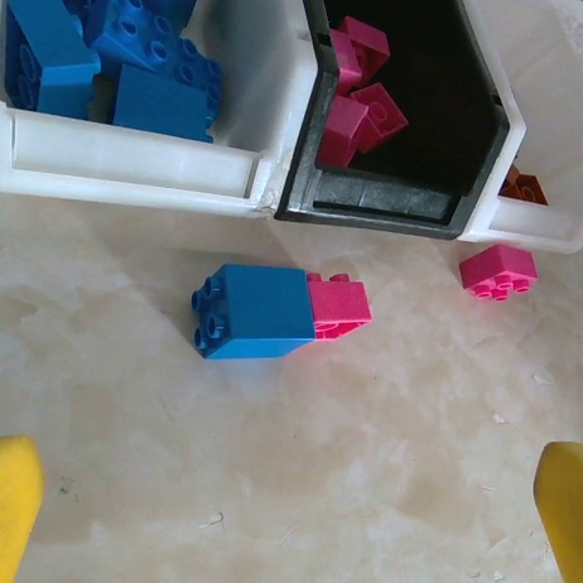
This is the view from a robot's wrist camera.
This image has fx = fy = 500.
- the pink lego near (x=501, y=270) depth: 0.294 m
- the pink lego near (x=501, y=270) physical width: 0.045 m
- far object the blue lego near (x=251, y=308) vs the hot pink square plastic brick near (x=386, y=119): the hot pink square plastic brick
